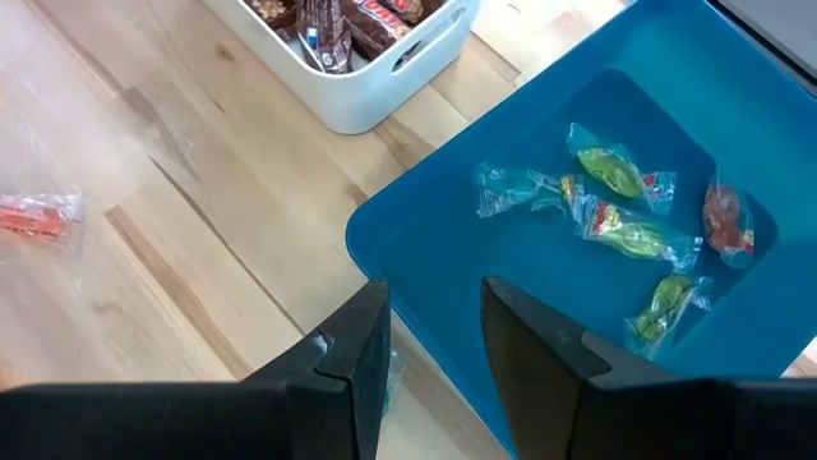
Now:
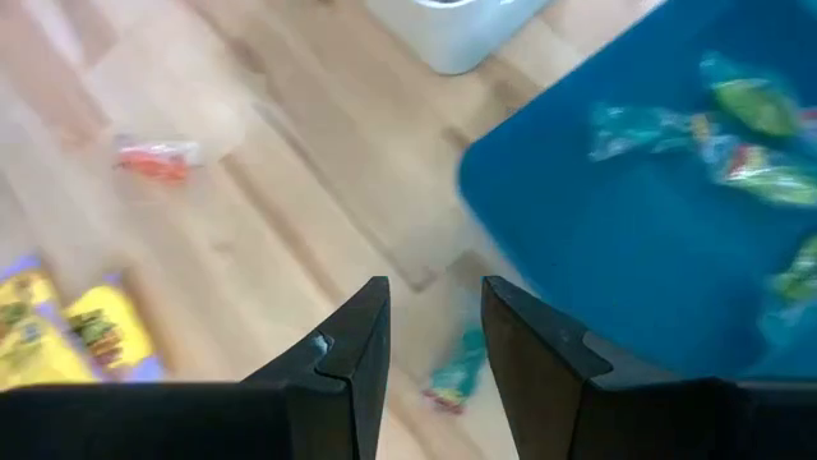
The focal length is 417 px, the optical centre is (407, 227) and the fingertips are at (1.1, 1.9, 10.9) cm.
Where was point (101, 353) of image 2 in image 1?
out of view
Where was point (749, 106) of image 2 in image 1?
[603, 171]
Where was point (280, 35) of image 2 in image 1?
[178, 87]
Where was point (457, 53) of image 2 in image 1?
[353, 116]
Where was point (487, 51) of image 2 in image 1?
[384, 114]
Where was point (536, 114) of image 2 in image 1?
[426, 173]
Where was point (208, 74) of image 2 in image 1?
[96, 124]
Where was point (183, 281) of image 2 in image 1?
[48, 348]
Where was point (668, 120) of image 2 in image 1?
[541, 182]
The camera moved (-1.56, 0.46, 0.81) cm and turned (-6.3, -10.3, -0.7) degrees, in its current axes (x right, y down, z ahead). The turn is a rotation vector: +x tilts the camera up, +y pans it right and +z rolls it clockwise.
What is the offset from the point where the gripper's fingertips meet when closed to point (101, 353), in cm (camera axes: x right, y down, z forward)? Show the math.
In image 1: out of view, so can't triangulate
Estimated depth ≈ 25.6 cm
Right of the camera ≈ -19.0 cm
Down from the camera ≈ 7.8 cm
Offset = (right, down, depth) - fingertips = (-19.0, 7.8, 25.6) - (1.1, 1.9, 10.9) = (-20.1, 5.9, 14.7) cm
Between the fingers? no
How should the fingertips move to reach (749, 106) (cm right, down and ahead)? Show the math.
In image 1: (603, 171)
Lens distortion: small, but there's too little parallax to triangulate reliably
Estimated depth ≈ 22.9 cm
Right of the camera ≈ 19.1 cm
Down from the camera ≈ -6.7 cm
Offset = (right, down, depth) - fingertips = (19.1, -6.7, 22.9) - (1.1, 1.9, 10.9) = (18.0, -8.6, 12.0) cm
Between the fingers? no
